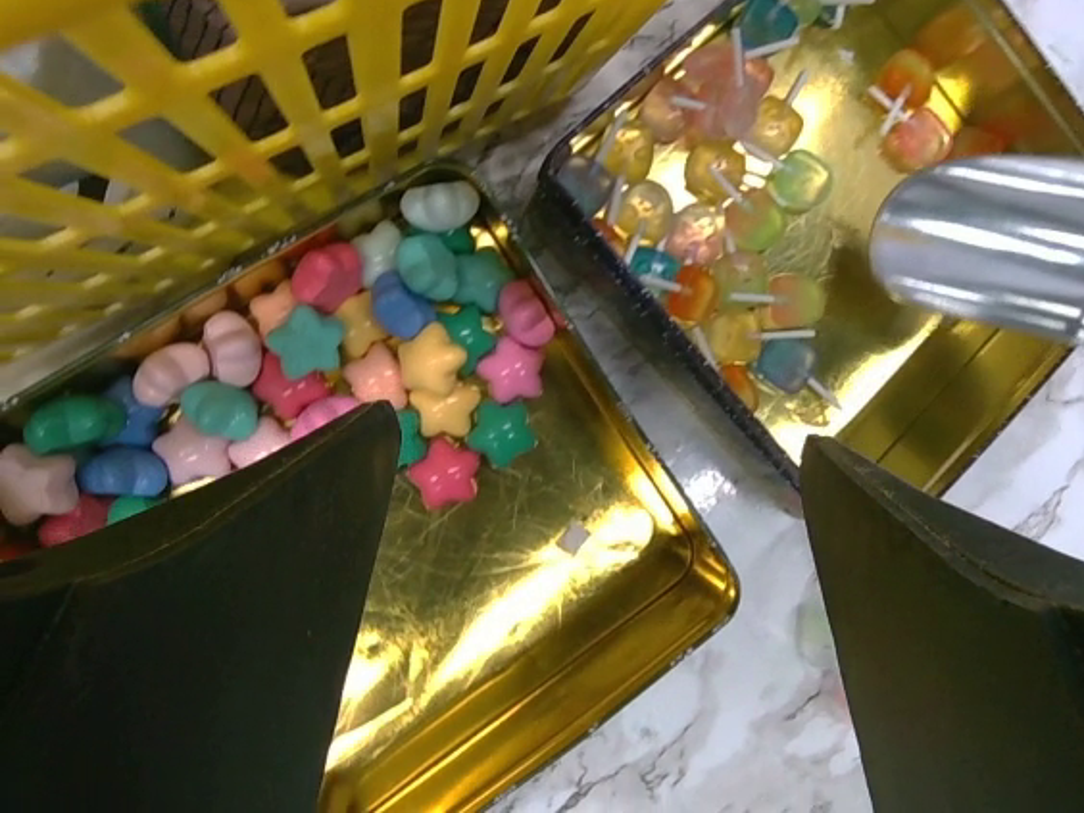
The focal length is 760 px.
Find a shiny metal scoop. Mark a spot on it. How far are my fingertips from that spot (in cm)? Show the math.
Where the fingertips would meet: at (588, 456), depth ≈ 14.9 cm
Shiny metal scoop: at (1069, 250), depth ≈ 21.6 cm
Forward = object depth − fingertip depth = 21.6 − 14.9 = 6.7 cm
Right of the fingertips ≈ 13.6 cm
Down from the fingertips ≈ -5.1 cm
Distance = √(forward² + right² + down²) = √(6.7² + 13.6² + (-5.1)²) = 16.0 cm
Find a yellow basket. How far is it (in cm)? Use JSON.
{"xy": [112, 264], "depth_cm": 17.5}
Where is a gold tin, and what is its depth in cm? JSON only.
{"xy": [527, 606], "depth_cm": 27.2}
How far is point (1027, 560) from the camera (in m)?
0.086
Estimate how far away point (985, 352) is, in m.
0.308
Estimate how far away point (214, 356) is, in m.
0.234
